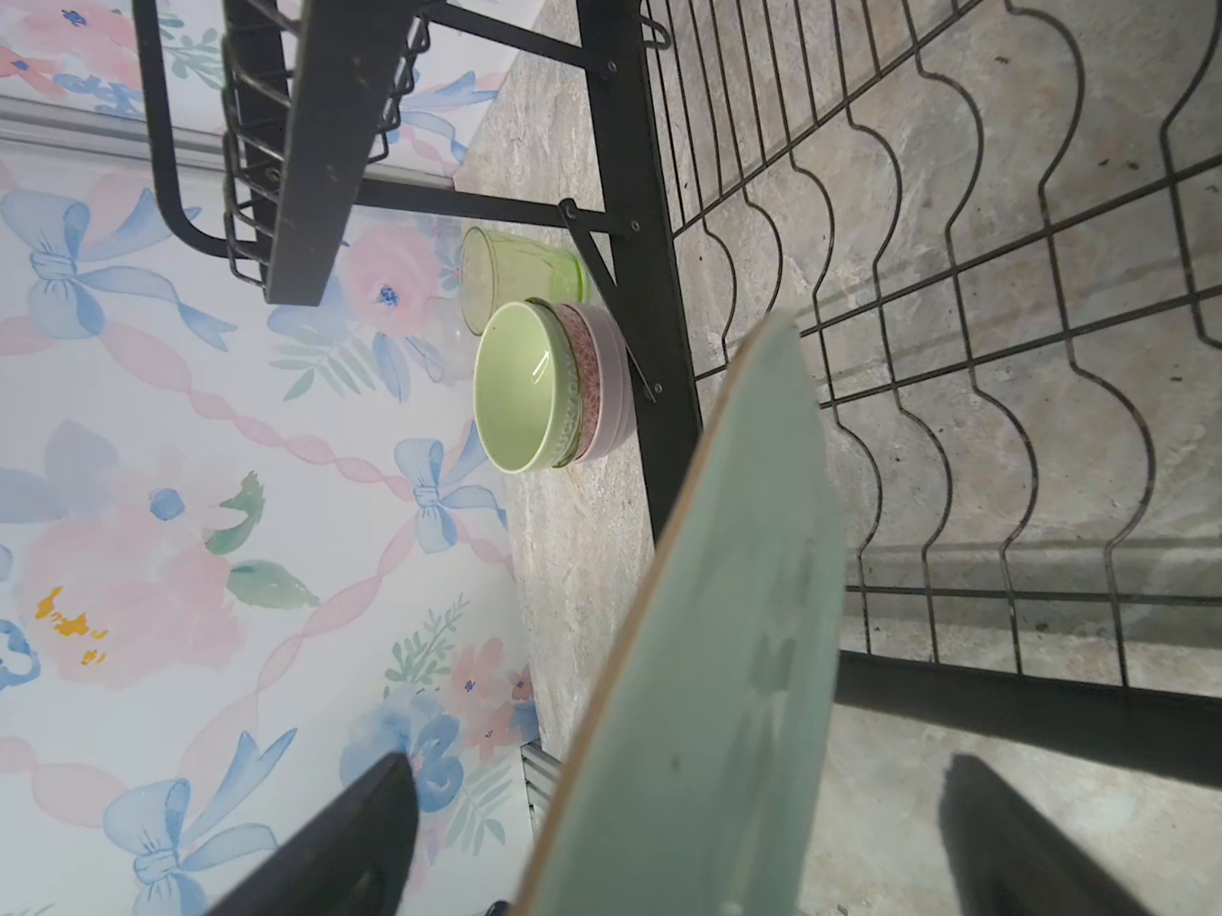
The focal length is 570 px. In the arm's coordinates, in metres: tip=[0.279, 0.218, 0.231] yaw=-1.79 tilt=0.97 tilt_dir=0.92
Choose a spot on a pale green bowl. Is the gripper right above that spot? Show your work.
Pale green bowl: pixel (529, 392)
Spot straight below the gripper: (1100, 555)
Gap right in the image ~ -0.357 m
Gap up in the image ~ 0.059 m
Image right, in the arm's axes = (cos(yaw), sin(yaw)) = (cos(-1.79), sin(-1.79)) = (-0.217, -0.976)
Image up, in the arm's axes = (-sin(yaw), cos(yaw)) = (0.976, -0.217)
Move = gap right * image right + gap up * image up = -0.357 * (-0.217, -0.976) + 0.059 * (0.976, -0.217) = (0.135, 0.336) m
New position = tip + move = (0.279, 0.218) + (0.135, 0.336) = (0.414, 0.554) m
Distance to move = sqrt(0.135**2 + 0.336**2) = 0.362 m
Lined up (within 0.02 m)? 0.362 >= 0.02, so no
